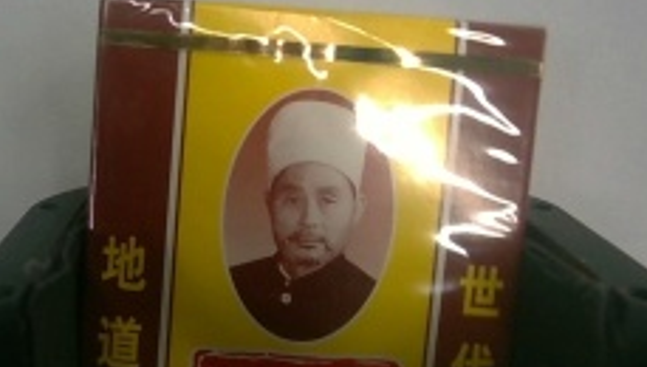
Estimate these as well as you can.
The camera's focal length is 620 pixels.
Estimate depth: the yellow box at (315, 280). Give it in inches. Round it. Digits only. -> 3
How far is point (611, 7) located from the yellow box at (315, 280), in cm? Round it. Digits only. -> 7
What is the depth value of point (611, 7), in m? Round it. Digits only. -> 0.11
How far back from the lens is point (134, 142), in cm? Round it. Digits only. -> 7
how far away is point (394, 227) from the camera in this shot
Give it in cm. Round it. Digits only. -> 7
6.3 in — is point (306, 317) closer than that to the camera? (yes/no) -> yes
